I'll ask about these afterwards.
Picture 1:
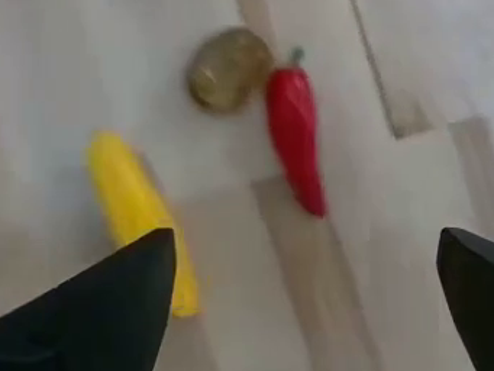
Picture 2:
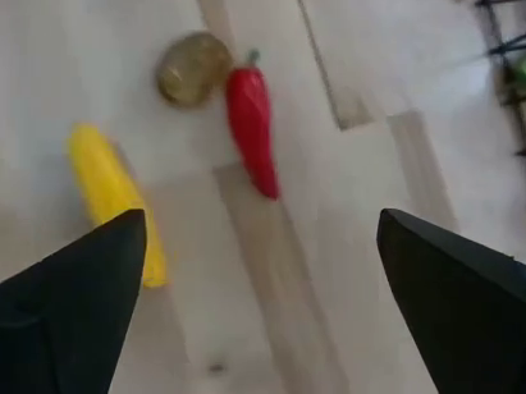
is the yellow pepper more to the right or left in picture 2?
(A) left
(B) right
A
